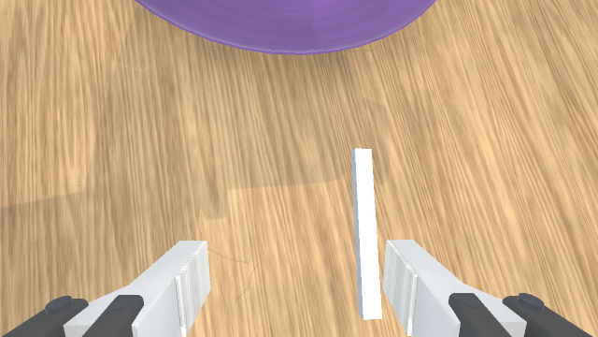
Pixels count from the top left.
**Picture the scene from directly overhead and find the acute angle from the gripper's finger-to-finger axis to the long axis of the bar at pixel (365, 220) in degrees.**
About 90 degrees.

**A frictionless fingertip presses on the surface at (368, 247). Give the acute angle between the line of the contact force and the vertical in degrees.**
About 0 degrees.

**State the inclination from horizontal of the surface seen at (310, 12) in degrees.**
About 13 degrees.

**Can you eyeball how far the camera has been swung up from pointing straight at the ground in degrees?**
About 12 degrees.

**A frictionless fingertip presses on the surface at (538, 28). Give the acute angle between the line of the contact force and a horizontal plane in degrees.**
About 90 degrees.

